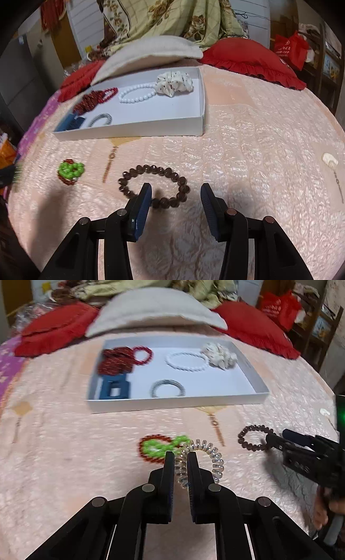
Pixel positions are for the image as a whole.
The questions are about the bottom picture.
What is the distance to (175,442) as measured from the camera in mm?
224

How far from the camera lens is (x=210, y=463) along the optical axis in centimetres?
21.4

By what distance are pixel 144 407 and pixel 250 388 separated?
231 mm

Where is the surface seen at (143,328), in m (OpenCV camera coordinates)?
(-0.094, -0.283, 0.443)

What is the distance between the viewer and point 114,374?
293 millimetres

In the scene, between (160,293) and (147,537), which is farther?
(160,293)

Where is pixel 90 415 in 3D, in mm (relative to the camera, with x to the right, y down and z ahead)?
(-135, -8, 244)

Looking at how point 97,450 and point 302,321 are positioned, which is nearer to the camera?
point 97,450

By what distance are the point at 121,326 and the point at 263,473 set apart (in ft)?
1.610

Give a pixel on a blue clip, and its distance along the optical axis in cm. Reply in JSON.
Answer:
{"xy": [114, 390], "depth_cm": 27.1}

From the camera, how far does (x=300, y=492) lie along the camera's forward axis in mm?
189

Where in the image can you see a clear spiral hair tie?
(214, 457)

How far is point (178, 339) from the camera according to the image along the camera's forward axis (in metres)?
0.371

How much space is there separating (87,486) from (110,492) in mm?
35

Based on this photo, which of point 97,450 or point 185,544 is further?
point 97,450

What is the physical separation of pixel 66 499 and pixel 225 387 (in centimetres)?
33.8

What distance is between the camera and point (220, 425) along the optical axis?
256 millimetres

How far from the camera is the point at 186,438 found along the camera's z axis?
23.2 centimetres

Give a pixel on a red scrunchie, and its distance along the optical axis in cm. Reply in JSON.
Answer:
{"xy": [114, 362], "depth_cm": 28.8}

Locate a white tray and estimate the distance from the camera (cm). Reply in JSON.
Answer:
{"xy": [178, 403], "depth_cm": 25.9}

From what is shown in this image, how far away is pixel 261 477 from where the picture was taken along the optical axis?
20.8 cm

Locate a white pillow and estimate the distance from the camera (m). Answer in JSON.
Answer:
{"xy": [155, 309], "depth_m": 0.383}

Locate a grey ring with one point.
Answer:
(167, 387)
